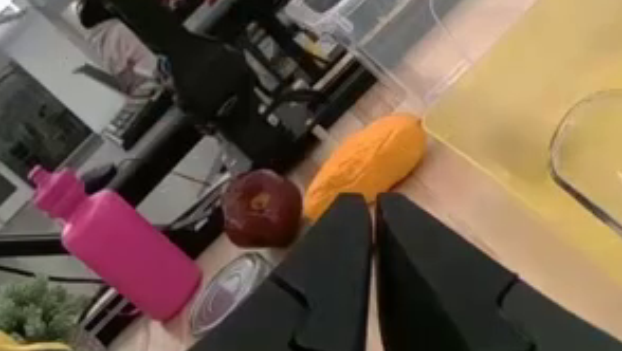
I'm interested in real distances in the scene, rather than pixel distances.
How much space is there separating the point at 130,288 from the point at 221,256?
0.320ft

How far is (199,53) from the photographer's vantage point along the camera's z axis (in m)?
0.72

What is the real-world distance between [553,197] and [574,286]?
0.231 ft

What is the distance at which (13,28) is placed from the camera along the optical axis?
475.7cm

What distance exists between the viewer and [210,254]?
29.99 inches

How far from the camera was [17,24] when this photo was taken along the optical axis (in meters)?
4.76

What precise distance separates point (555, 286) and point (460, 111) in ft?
0.43

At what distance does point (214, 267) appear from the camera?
0.73 metres

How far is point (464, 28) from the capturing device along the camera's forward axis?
0.48 metres

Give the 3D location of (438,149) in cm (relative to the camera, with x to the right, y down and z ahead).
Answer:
(10.0, -2.2, 54.1)

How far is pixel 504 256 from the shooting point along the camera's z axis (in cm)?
39.4

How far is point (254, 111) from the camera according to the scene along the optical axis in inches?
30.24

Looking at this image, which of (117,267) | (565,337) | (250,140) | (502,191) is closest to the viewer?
(565,337)

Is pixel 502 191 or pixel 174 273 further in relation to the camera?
pixel 174 273

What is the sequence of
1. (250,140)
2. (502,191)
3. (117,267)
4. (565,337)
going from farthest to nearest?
(250,140) → (117,267) → (502,191) → (565,337)

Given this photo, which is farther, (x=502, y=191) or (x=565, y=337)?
(x=502, y=191)

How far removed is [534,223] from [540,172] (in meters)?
0.04

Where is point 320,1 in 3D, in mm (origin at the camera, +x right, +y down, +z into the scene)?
(8, -159, 612)

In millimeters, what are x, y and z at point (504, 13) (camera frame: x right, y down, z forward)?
(139, -117, 487)

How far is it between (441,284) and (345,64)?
754 mm

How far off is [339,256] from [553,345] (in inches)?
1.08

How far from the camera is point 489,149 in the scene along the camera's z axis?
1.495ft
